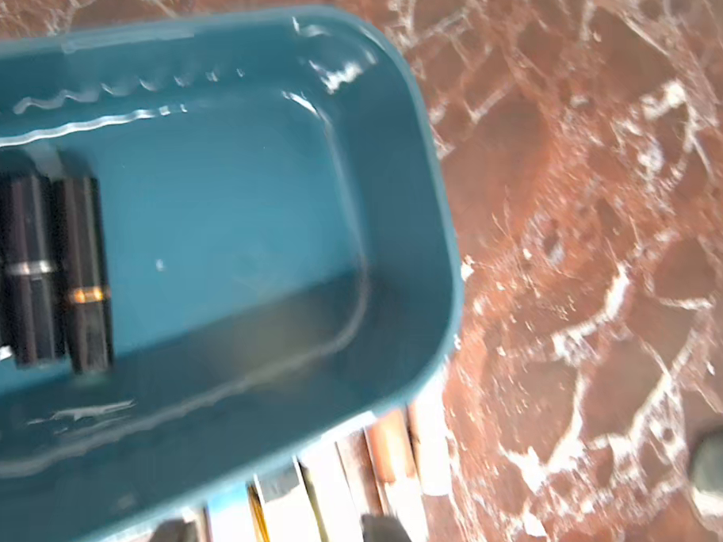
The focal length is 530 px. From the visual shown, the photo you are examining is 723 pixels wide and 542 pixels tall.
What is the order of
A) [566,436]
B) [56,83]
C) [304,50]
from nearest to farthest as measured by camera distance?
[56,83], [304,50], [566,436]

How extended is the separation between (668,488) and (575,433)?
0.102 meters

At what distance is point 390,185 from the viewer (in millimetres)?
283

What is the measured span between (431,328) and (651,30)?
1.036 ft

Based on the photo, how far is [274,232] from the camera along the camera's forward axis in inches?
10.85

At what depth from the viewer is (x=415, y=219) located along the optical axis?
0.277 metres

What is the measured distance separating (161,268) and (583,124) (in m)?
0.305

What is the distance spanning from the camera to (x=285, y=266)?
27.9 centimetres

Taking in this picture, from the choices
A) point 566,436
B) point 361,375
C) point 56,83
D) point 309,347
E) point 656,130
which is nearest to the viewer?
point 56,83

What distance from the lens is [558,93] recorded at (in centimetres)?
38.3

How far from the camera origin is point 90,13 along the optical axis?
23.0 cm

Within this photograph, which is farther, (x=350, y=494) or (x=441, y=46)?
(x=441, y=46)

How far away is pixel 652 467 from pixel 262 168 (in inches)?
13.73

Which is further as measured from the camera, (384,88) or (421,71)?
(421,71)

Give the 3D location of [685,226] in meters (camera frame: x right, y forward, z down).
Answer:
(0.241, 0.450, -0.034)

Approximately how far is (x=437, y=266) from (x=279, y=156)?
0.096m

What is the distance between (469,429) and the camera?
344 mm

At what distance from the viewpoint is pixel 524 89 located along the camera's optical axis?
36.8cm

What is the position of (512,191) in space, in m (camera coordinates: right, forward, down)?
(0.094, 0.362, -0.049)

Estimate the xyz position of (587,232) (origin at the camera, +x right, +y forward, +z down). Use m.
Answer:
(0.151, 0.396, -0.026)

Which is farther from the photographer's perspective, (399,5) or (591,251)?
(591,251)

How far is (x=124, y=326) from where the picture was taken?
237 millimetres
